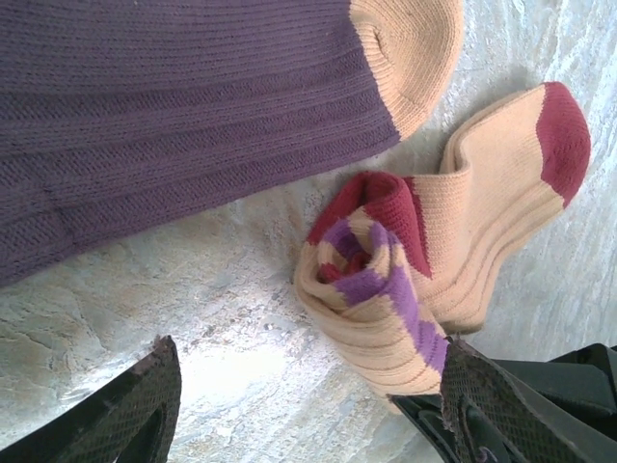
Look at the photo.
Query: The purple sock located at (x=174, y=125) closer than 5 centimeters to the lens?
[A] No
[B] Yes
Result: A
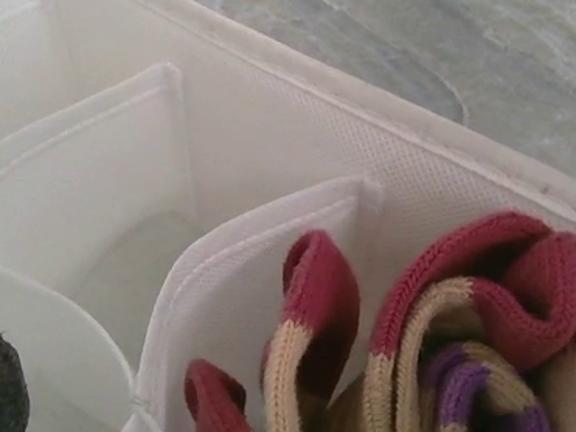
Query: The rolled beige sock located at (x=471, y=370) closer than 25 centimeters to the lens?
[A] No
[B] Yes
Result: B
